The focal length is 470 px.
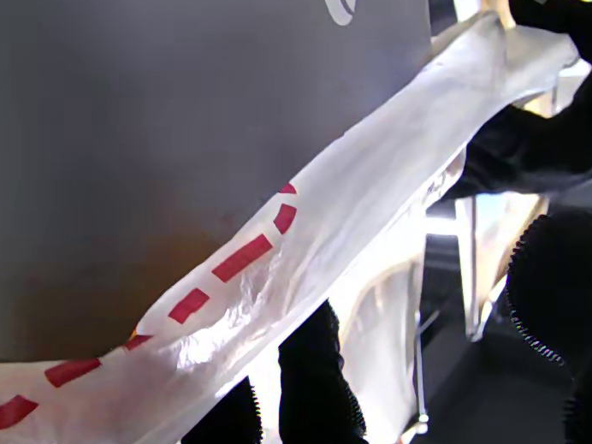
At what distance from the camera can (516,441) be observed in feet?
8.81

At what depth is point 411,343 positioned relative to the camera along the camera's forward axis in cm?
129.2

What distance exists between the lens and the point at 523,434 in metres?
2.72

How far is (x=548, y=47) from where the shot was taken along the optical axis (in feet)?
0.76

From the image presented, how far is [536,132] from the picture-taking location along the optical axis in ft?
0.84

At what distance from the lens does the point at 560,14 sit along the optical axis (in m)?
0.24

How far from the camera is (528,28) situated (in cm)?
24.3

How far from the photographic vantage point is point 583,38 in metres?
0.24
